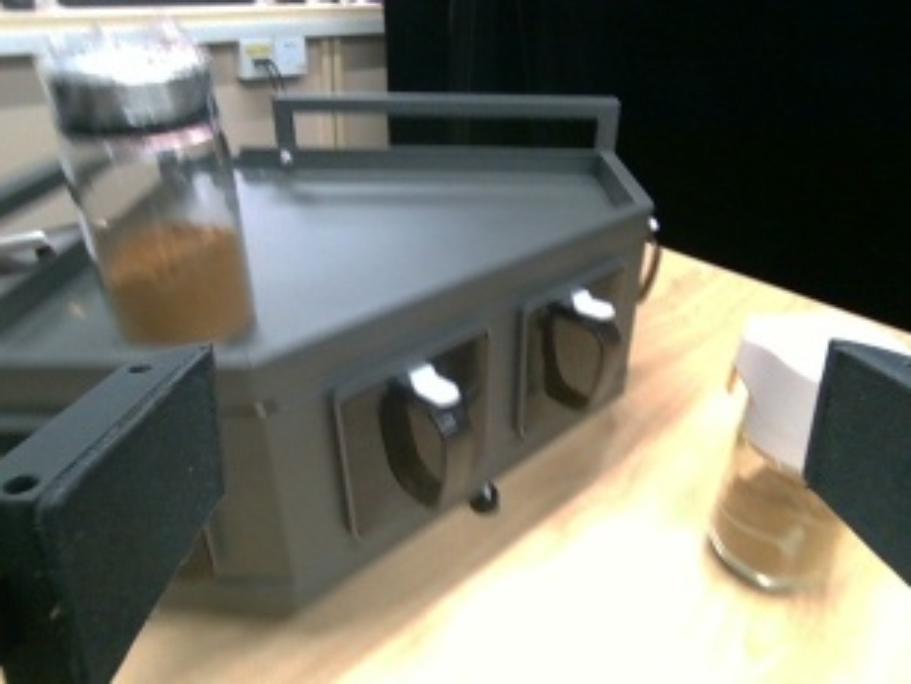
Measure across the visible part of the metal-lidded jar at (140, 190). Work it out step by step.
Actual size ≈ 4.5 cm
Endpoints: (78, 205), (231, 170)
Size in the image = √((231 - 78)² + (205 - 170)²) = 157 px
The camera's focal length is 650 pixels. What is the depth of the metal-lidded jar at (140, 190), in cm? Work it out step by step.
Distance from the camera = focal length × actual size / size in the image = 650 × 4.5 / 157 = 18.6 cm
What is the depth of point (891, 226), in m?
0.833
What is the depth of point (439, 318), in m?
0.229
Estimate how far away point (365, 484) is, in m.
0.231
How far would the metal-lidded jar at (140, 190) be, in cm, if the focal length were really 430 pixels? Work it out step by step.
Distance from the camera = focal length × actual size / size in the image = 430 × 4.5 / 157 = 12.3 cm
